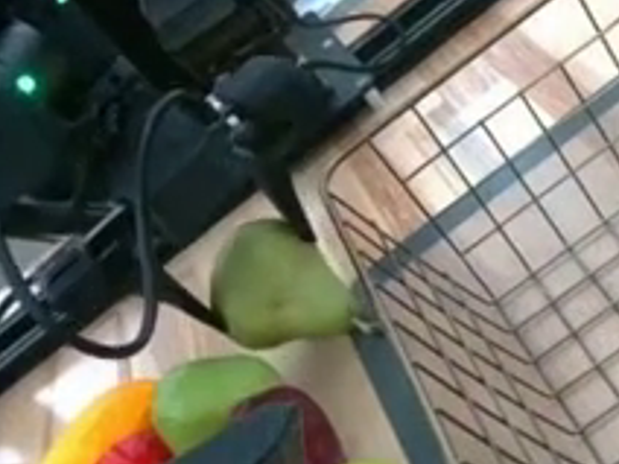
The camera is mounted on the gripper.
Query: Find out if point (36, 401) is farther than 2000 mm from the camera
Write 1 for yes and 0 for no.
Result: 0
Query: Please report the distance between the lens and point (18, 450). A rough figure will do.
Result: 770 mm.
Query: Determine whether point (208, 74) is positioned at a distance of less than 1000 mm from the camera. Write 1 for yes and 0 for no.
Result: 1
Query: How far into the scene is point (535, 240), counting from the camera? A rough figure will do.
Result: 546 mm.
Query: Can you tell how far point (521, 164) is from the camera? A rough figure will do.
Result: 604 mm.
